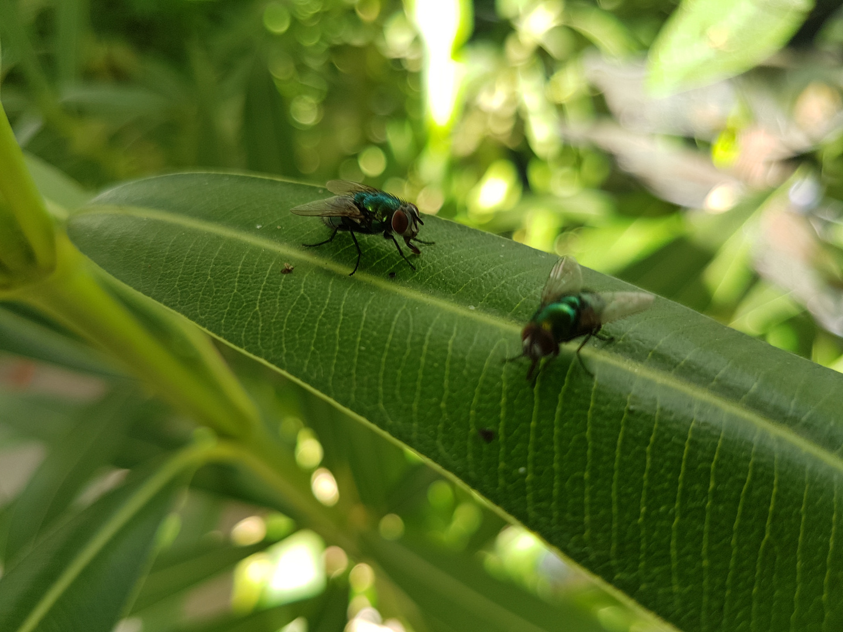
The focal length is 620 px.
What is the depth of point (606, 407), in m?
0.032
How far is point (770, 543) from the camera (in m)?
0.030
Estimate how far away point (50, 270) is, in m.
0.042
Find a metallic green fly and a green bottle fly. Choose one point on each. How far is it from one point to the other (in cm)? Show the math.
Metallic green fly: pixel (572, 312), depth ≈ 3.7 cm
Green bottle fly: pixel (366, 216), depth ≈ 4.6 cm
Offset in the image plane ≈ 1.5 cm
Depth offset = 4.6 - 3.7 = 0.9 cm
Total distance = sqrt(offset in the image plane^2 + depth offset^2) = sqrt(1.5^2 + 0.9^2) = 1.7 cm
